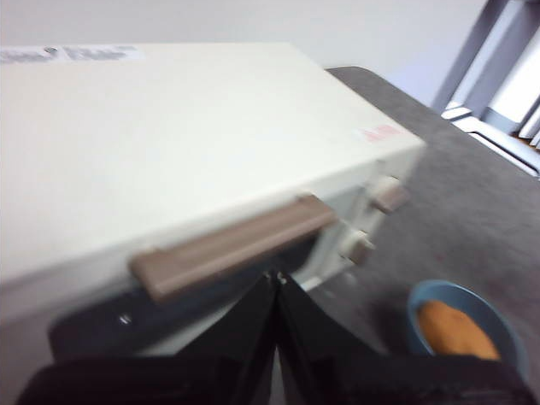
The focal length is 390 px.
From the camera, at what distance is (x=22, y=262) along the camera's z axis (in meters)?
0.179

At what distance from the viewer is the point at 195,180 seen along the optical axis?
0.817 ft

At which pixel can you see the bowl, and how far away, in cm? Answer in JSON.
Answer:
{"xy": [464, 326], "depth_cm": 40.3}

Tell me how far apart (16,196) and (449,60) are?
1.605 meters

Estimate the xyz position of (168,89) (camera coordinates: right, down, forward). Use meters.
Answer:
(-0.084, -0.094, 0.325)

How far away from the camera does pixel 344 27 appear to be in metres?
0.960

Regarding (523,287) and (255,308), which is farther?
(523,287)

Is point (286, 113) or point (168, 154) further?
point (286, 113)

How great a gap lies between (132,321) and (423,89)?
1.507 meters

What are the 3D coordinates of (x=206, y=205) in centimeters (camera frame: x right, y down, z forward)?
(-3.9, 0.2, 23.5)

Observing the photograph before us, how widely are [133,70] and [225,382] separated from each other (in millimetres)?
325

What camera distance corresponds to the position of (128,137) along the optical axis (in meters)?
0.264

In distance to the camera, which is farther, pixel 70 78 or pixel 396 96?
pixel 396 96

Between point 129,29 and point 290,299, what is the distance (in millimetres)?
641

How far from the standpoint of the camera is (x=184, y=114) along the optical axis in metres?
0.303

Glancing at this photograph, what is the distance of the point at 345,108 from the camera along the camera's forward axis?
38.1cm

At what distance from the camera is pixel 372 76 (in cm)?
107.5

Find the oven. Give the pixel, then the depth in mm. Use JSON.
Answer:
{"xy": [184, 142], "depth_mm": 277}

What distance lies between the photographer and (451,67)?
1.527m
